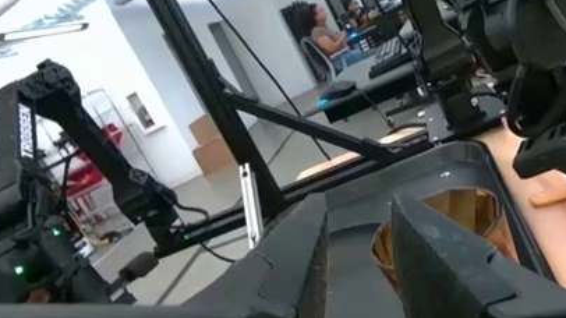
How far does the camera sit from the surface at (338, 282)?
482 mm.
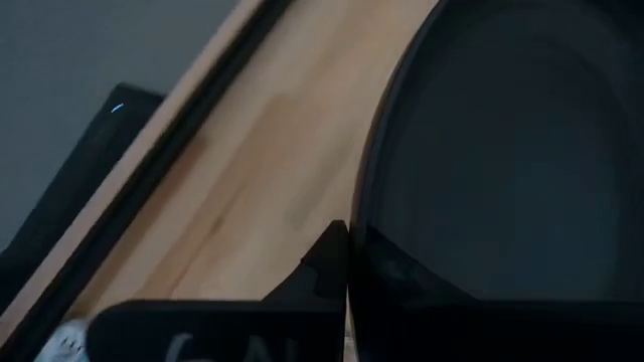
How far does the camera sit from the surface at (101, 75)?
303 mm.
